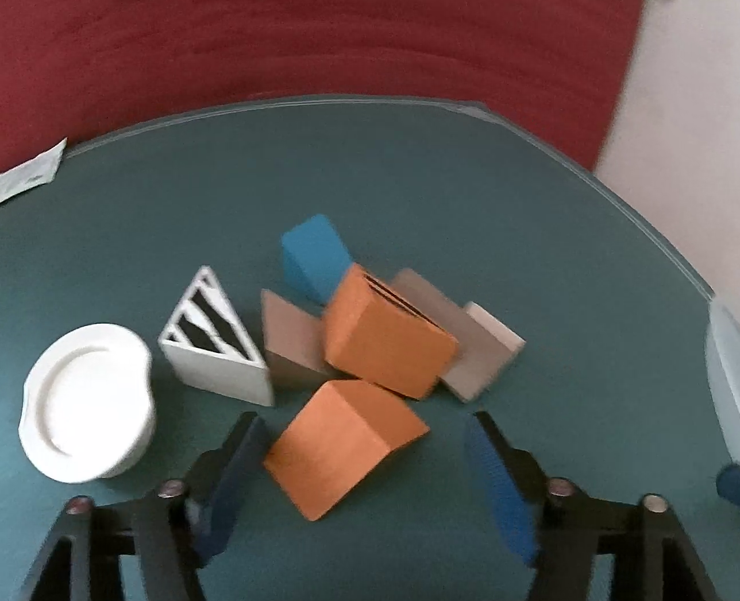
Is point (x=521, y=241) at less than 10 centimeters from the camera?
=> No.
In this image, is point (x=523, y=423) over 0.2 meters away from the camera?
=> No.
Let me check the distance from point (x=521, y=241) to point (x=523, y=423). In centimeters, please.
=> 13.5
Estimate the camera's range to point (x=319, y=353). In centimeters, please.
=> 12.5
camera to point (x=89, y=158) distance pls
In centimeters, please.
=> 25.4
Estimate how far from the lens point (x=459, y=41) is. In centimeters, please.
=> 40.5
